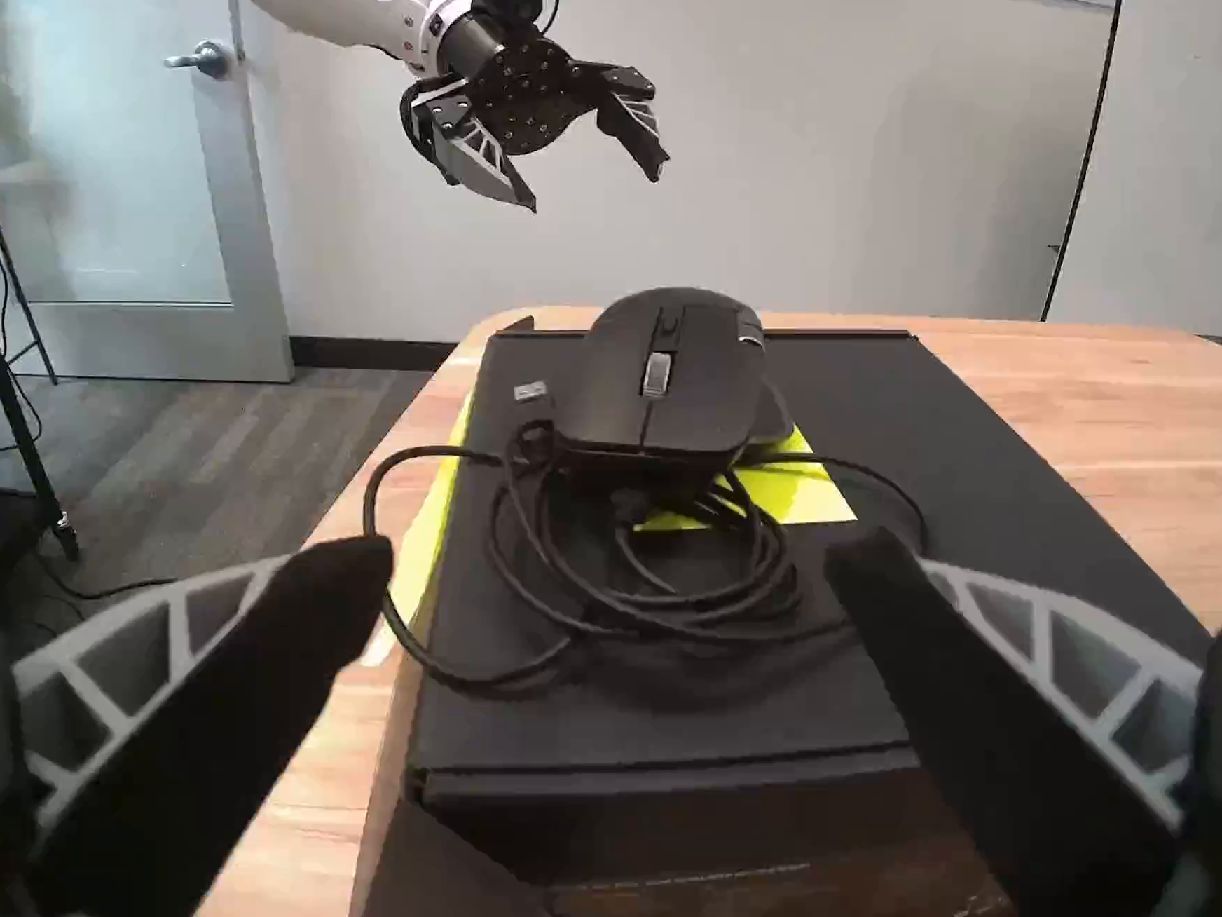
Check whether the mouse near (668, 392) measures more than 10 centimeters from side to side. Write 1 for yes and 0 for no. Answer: 0
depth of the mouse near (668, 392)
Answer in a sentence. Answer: From where the picture was taken, the mouse near (668, 392) is about 0.192 meters away.
